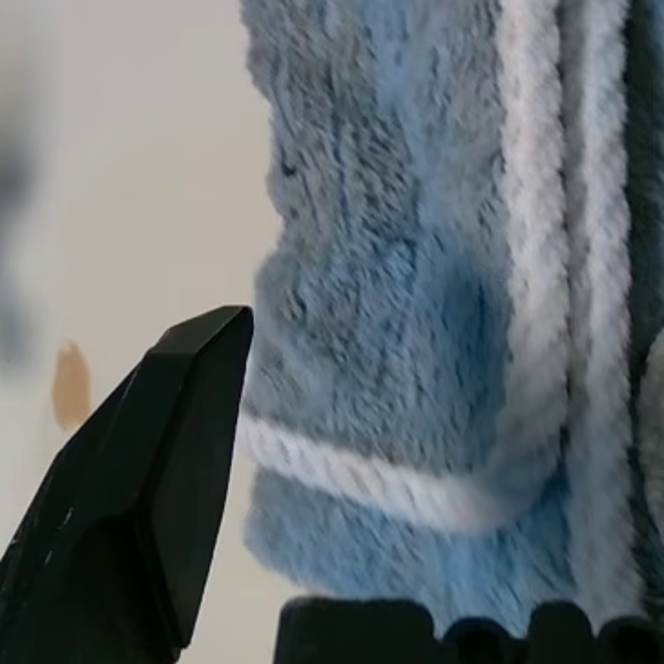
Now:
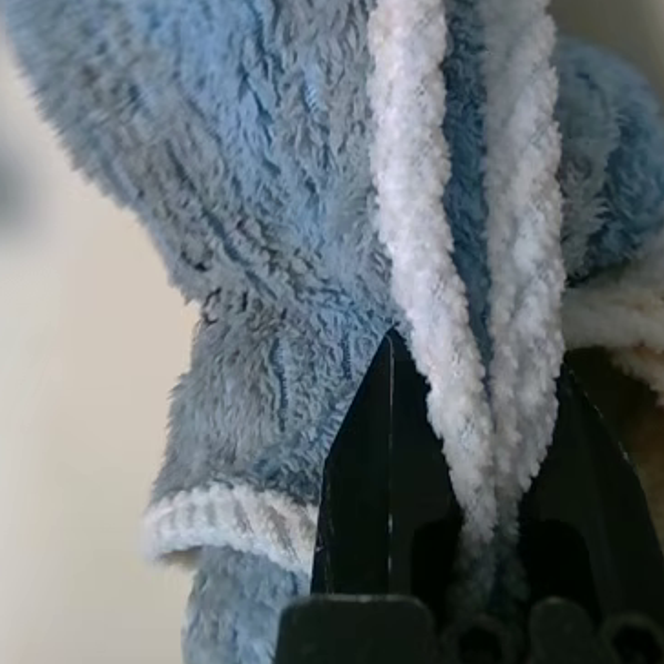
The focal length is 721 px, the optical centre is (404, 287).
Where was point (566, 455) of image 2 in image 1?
on the gripper
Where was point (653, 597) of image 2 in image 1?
on the gripper
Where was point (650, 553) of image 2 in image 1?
on the gripper
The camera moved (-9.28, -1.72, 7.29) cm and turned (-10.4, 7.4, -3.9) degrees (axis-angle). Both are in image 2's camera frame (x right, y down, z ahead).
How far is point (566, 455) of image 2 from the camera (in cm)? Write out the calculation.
Same point in image 1: it moves with the camera, so can't triangulate
Depth ≈ 8.3 cm
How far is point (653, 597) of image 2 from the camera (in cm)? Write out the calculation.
Same point in image 1: it moves with the camera, so can't triangulate
Depth ≈ 6.9 cm
